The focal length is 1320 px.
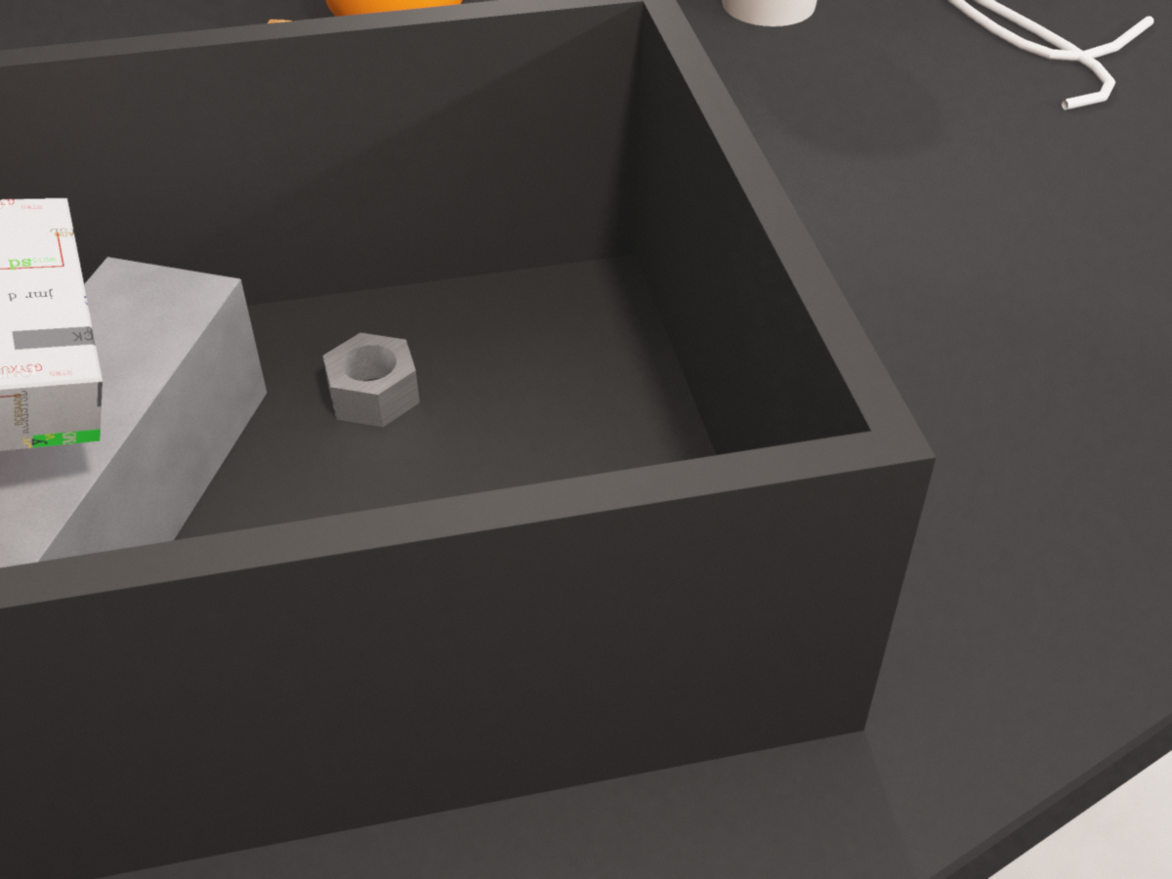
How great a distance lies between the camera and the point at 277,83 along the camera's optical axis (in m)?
0.486

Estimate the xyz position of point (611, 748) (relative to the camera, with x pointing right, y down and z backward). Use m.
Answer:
(0.008, 0.090, -0.384)

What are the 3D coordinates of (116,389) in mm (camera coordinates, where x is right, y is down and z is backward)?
(-153, -16, -432)

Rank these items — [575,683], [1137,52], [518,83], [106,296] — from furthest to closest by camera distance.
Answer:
1. [1137,52]
2. [518,83]
3. [106,296]
4. [575,683]

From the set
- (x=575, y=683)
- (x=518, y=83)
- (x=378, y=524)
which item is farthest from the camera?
(x=518, y=83)

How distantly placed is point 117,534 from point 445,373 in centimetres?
14.8

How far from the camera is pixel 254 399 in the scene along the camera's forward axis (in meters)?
0.503

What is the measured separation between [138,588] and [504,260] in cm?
29.7

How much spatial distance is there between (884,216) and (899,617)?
231 mm

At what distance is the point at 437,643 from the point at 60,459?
0.503ft

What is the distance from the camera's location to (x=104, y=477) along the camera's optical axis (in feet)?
1.338

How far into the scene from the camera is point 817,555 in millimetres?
341

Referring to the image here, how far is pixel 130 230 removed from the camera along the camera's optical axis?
1.691 feet

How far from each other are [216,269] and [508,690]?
0.262 meters

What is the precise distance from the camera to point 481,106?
0.511 m

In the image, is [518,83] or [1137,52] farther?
[1137,52]

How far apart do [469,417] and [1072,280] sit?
26.8 cm

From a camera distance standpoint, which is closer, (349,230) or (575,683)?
(575,683)

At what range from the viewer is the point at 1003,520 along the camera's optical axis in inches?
18.51

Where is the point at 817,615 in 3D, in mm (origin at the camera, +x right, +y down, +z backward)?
(63, 48, -360)

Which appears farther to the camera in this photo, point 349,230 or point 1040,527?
point 349,230

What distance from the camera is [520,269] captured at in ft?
1.866

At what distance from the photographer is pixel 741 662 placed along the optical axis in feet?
1.207
